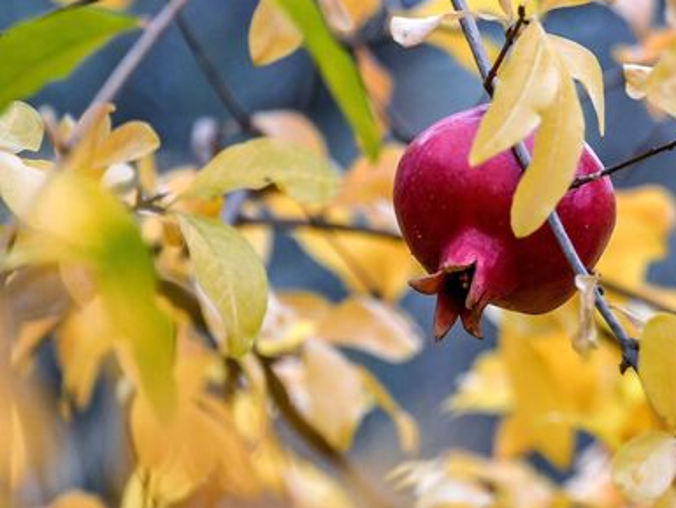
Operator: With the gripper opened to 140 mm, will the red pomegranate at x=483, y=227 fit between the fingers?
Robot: yes
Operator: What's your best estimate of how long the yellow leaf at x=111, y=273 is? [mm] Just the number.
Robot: 69
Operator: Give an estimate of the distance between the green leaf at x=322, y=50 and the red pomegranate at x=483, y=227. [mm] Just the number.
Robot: 115
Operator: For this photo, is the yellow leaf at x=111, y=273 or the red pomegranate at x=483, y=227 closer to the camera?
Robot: yellow leaf
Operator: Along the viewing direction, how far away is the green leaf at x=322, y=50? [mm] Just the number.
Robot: 603
